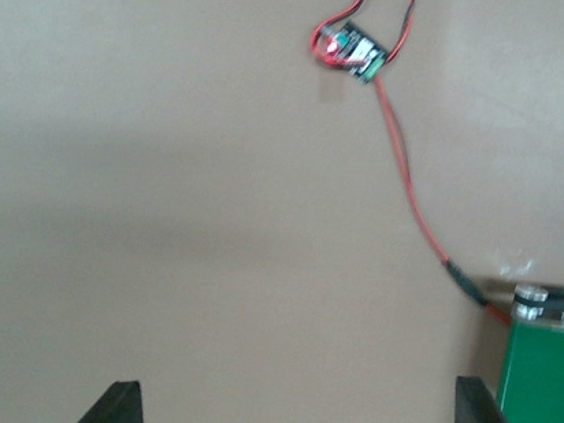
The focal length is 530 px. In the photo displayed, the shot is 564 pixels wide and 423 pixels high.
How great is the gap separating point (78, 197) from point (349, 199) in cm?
25.9

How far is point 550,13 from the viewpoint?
45.6cm

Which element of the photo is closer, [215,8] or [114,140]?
[215,8]

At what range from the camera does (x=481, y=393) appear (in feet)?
0.438

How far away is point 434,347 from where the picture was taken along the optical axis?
0.527 m

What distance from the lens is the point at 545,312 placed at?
44.7 centimetres

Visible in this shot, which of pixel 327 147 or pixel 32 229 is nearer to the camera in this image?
pixel 327 147

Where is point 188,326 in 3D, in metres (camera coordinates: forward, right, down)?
(0.544, -0.092, 0.114)

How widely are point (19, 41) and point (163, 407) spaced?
0.380 metres

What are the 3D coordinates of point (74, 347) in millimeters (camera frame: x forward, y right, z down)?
(557, -206, 135)

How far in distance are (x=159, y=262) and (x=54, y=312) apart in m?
0.119

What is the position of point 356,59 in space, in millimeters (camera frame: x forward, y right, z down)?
(470, 67, -137)

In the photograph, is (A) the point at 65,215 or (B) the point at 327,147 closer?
(B) the point at 327,147

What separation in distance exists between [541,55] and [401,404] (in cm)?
37.1

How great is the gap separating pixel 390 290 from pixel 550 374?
16.1 centimetres

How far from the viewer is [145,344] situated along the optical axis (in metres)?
0.551

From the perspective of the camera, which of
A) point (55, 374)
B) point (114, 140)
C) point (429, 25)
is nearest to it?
point (429, 25)

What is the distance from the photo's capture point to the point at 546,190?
48.8 centimetres

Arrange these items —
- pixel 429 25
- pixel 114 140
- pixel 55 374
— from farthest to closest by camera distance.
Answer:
pixel 55 374 → pixel 114 140 → pixel 429 25

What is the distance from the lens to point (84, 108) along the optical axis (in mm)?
510

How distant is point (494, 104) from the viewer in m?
0.477

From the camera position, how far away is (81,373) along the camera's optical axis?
1.845 feet

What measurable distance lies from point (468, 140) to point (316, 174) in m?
0.148
